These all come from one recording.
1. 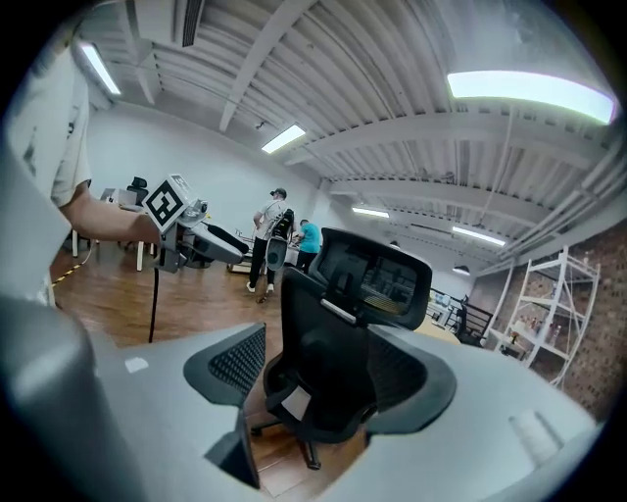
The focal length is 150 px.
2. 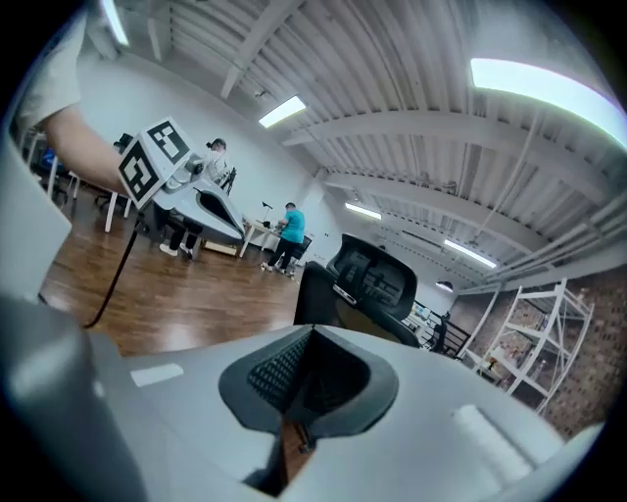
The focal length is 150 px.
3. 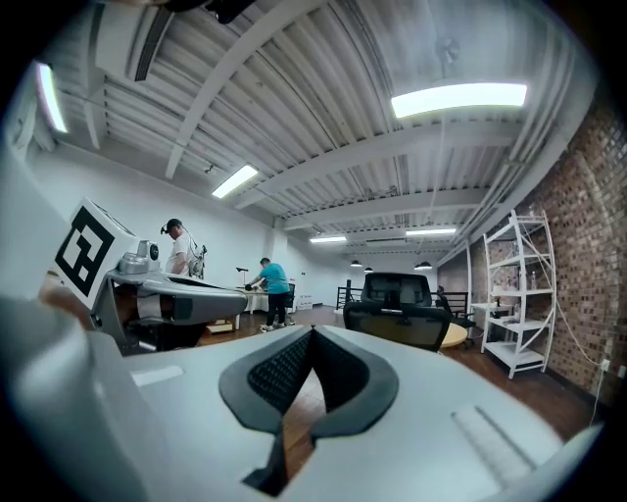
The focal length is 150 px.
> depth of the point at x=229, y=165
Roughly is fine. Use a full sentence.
The z-distance from the camera to the point at x=229, y=165 is 2.3 meters.
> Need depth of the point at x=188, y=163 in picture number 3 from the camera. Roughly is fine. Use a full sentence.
From where the picture was taken, the point at x=188, y=163 in picture number 3 is about 2.2 meters away.
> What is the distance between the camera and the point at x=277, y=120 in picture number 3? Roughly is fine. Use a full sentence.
From where the picture was taken, the point at x=277, y=120 in picture number 3 is about 1.5 meters away.
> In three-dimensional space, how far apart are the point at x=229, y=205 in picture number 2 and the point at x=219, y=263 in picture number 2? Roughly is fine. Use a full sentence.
The vector from the point at x=229, y=205 in picture number 2 to the point at x=219, y=263 in picture number 2 has a length of 2.5 meters.
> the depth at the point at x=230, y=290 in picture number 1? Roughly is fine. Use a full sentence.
The point at x=230, y=290 in picture number 1 sits 2.0 meters from the camera.
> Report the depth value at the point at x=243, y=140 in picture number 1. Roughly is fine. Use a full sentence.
The camera sees the point at x=243, y=140 in picture number 1 at a depth of 2.8 meters.
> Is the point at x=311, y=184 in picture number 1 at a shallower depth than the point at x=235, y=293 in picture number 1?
no
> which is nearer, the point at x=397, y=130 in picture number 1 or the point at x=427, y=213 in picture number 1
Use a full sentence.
Looking at the point at x=397, y=130 in picture number 1 and the point at x=427, y=213 in picture number 1, what sits nearer the lens is the point at x=397, y=130 in picture number 1.
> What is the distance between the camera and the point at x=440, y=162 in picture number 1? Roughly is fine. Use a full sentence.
Relative to the camera, the point at x=440, y=162 in picture number 1 sits at a depth of 1.8 meters.
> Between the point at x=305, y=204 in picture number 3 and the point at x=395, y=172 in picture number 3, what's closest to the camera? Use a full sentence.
For the point at x=305, y=204 in picture number 3 versus the point at x=395, y=172 in picture number 3, closer to the camera is the point at x=395, y=172 in picture number 3.
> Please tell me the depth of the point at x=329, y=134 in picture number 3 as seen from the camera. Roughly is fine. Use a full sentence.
The range from the camera to the point at x=329, y=134 in picture number 3 is 1.7 meters.
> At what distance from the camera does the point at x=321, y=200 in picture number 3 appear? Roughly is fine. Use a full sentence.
The point at x=321, y=200 in picture number 3 lies at roughly 3.5 meters from the camera.
